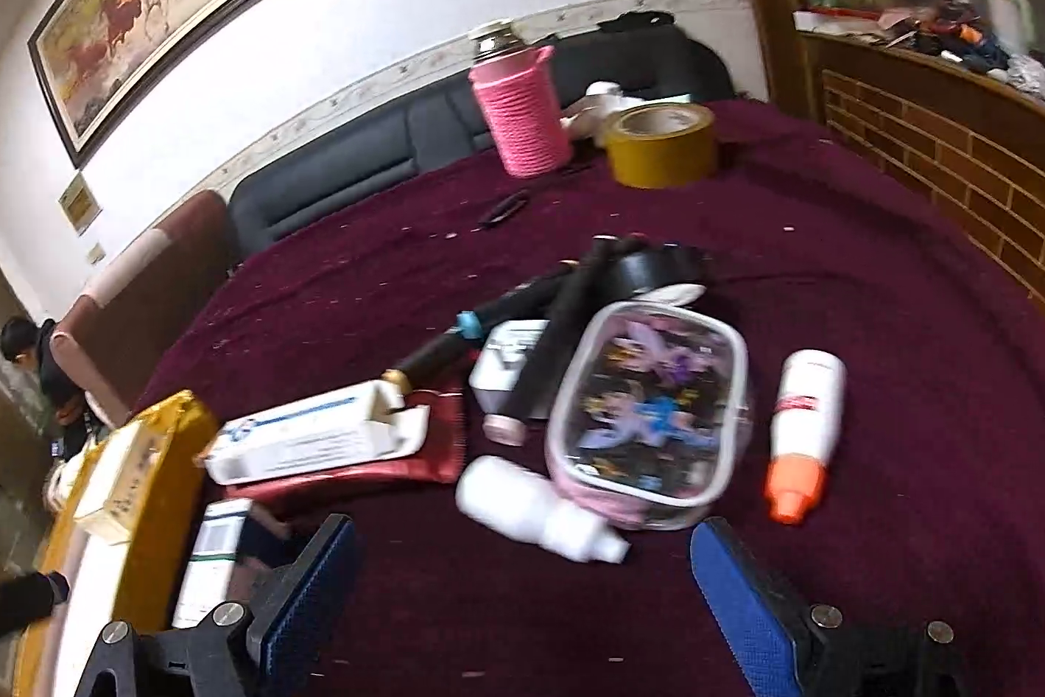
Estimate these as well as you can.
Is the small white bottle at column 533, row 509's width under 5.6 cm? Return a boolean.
true
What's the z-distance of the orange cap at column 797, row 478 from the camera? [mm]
138 mm
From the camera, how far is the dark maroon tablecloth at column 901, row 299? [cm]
19.0 cm
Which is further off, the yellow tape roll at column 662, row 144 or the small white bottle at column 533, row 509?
the yellow tape roll
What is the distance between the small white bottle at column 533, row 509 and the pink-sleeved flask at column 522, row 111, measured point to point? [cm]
41.3 cm
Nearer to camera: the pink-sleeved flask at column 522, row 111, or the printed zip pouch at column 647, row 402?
the printed zip pouch
